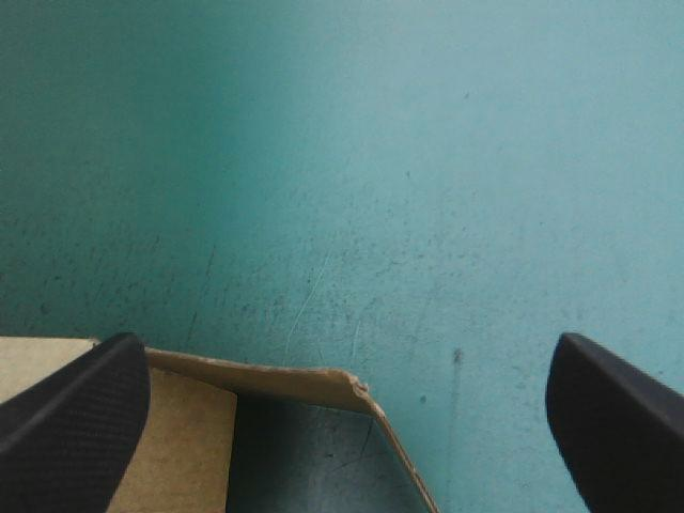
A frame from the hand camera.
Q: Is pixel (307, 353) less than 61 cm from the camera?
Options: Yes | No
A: Yes
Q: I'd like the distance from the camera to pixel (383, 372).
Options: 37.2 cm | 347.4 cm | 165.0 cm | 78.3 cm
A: 37.2 cm
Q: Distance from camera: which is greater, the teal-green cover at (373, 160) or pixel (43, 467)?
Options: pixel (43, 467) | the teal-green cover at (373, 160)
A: the teal-green cover at (373, 160)
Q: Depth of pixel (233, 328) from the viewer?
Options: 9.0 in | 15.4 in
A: 15.4 in
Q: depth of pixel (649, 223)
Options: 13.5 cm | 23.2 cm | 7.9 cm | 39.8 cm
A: 39.8 cm
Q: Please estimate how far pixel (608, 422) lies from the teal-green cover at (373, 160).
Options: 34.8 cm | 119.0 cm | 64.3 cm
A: 34.8 cm
